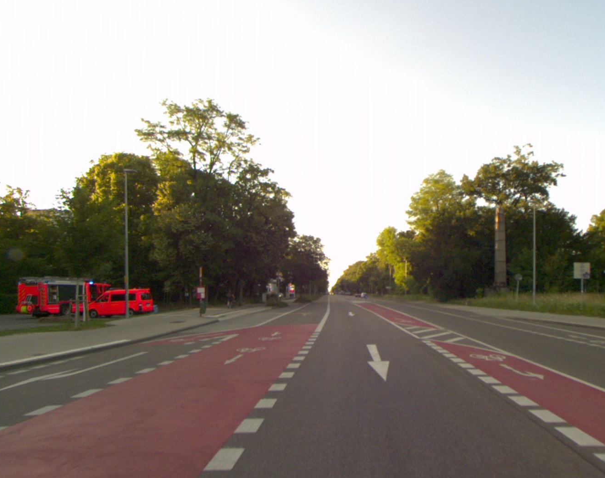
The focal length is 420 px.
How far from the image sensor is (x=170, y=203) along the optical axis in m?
42.2

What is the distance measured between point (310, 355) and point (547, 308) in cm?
2455

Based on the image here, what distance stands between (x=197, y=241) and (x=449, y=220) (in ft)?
106

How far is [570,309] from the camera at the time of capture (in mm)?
25257

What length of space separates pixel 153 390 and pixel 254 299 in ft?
182

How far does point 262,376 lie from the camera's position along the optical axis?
825cm

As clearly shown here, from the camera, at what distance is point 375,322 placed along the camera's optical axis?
21.0m

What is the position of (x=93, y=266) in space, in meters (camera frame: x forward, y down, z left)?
(20.05, 1.34, 9.28)

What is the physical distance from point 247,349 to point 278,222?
3244 cm

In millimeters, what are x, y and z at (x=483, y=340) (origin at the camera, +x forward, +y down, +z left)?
(13315, 3455, -6230)

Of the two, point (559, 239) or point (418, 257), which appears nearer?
point (559, 239)

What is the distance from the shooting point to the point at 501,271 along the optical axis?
4866 cm

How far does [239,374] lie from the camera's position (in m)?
8.55

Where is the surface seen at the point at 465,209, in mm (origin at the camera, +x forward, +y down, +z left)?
(55119, -3899, -22355)

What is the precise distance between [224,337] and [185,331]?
4.12 meters

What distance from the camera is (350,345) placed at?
12731 mm

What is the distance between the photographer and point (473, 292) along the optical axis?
51318mm

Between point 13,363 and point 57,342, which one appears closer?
point 13,363

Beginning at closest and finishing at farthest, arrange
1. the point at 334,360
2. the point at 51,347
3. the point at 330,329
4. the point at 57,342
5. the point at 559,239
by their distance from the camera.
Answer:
1. the point at 334,360
2. the point at 51,347
3. the point at 57,342
4. the point at 330,329
5. the point at 559,239

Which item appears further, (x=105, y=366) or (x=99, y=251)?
(x=99, y=251)

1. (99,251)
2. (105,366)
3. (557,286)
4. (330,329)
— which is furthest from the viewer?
(557,286)

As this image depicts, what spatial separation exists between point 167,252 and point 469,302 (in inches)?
1218

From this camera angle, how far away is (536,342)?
42.3ft
